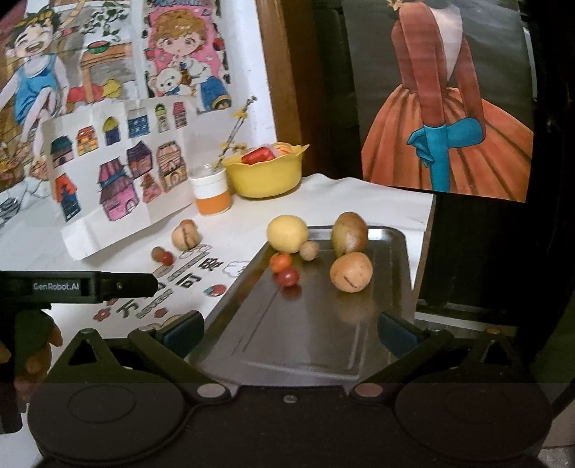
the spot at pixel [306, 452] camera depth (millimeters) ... 37
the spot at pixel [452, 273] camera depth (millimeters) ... 893
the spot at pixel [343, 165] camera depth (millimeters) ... 901
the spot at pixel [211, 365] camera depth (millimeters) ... 226
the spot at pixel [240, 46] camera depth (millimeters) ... 601
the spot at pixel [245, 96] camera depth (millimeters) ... 676
